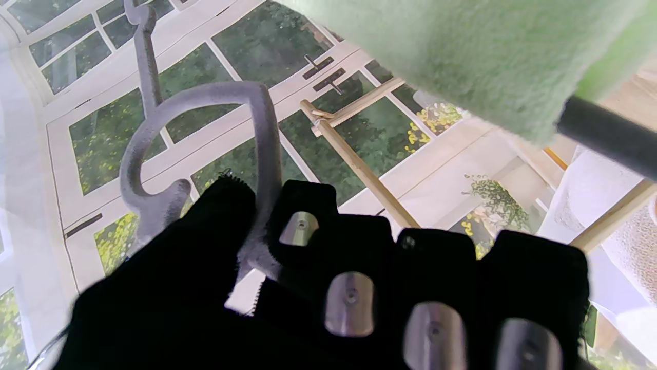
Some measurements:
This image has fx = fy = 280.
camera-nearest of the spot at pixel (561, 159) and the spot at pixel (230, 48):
The spot at pixel (561, 159).
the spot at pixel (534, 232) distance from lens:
44.7 centimetres.
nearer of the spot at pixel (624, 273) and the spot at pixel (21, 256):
The spot at pixel (624, 273).
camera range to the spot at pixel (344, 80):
55.7 centimetres.
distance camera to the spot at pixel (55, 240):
50.2 centimetres.
